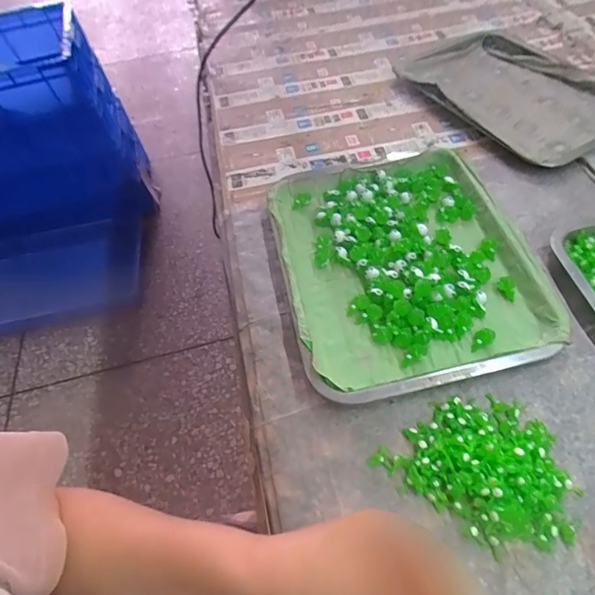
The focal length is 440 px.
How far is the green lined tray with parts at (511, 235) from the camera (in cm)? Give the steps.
Edge pixels: (301, 361), (566, 303)
True size ≈ 28.4 cm
Apparent size = √((566 − 301)² + (361 − 303)²) = 271 px
Depth = focal length × true size / apparent size = 440 × 28.4 / 271 = 46.1 cm
